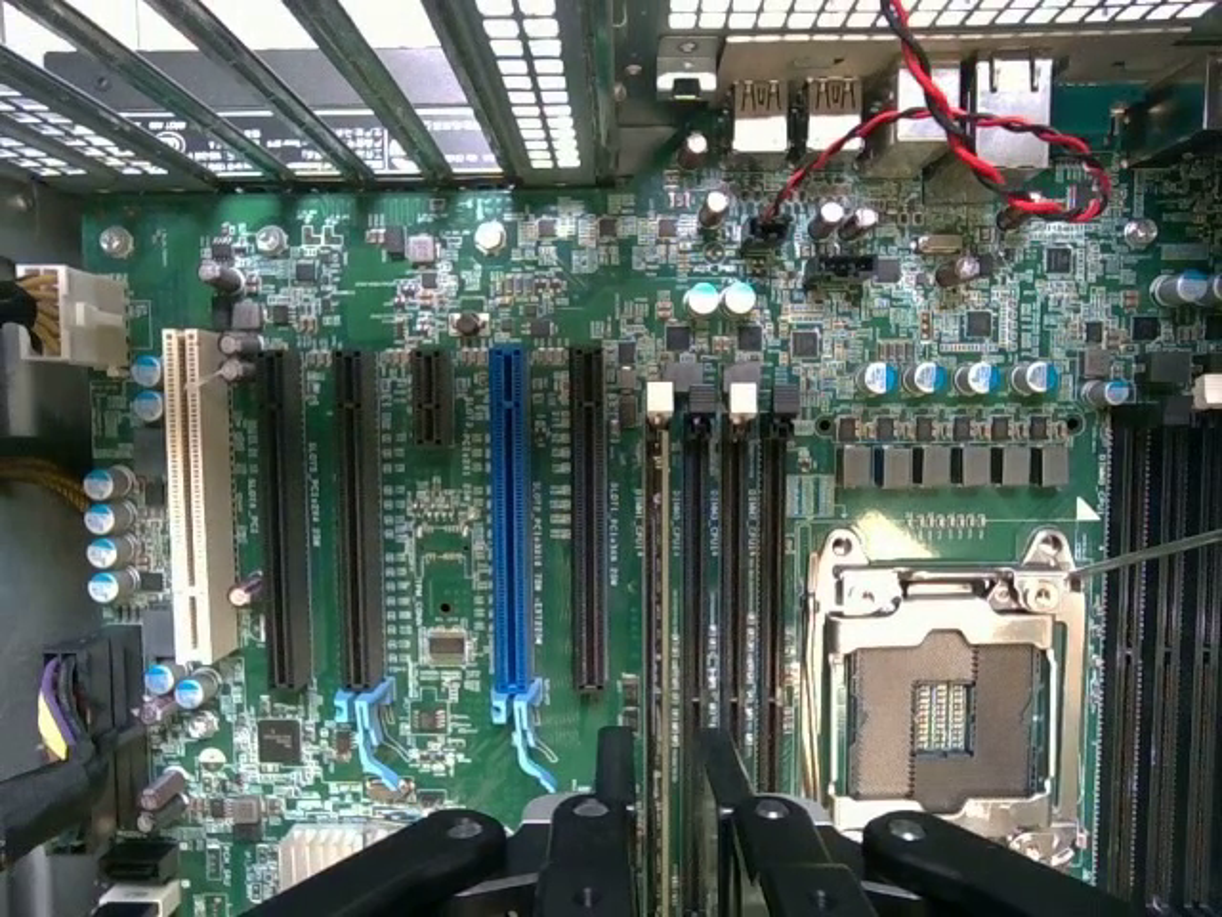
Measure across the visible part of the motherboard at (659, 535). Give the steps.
True span ≈ 27.0 cm
Opposite edges: (108, 540), (1106, 532)
Apparent span = √((1106 - 108)² + (540 - 532)²) = 998 px
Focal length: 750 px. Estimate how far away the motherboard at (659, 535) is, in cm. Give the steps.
Distance = focal length · true span / apparent span = 750 · 27.0 / 998 = 20.3 cm
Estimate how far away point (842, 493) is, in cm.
20.3
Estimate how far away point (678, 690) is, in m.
0.205
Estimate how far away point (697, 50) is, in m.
0.166
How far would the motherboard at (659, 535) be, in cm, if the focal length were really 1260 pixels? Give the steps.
Distance = focal length · true span / apparent span = 1260 · 27.0 / 998 = 34.1 cm
